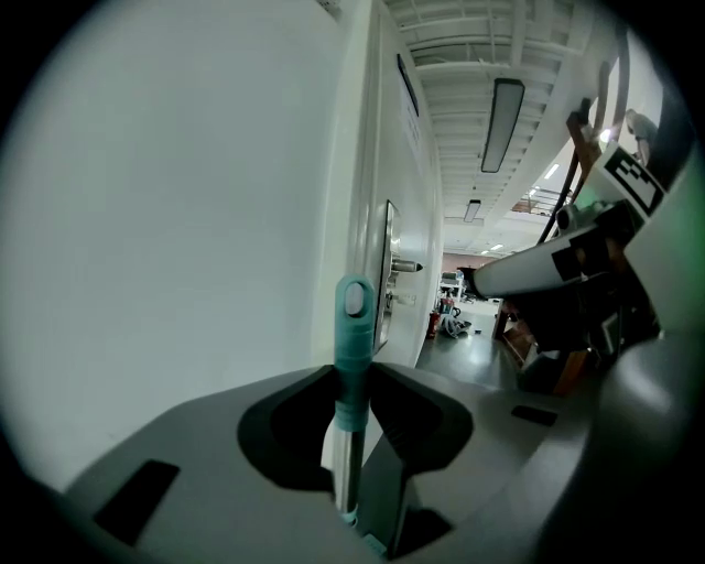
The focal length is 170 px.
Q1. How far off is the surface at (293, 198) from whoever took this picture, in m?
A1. Close to 0.127 m.

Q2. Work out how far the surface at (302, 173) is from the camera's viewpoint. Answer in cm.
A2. It's roughly 12.9 cm from the lens.

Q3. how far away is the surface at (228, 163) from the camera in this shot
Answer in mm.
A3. Approximately 76 mm.

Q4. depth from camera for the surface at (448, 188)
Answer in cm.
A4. Looks like 251.0 cm.

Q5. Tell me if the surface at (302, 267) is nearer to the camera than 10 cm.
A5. No.

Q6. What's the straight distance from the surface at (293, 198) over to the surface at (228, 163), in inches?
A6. roughly 2.3 in

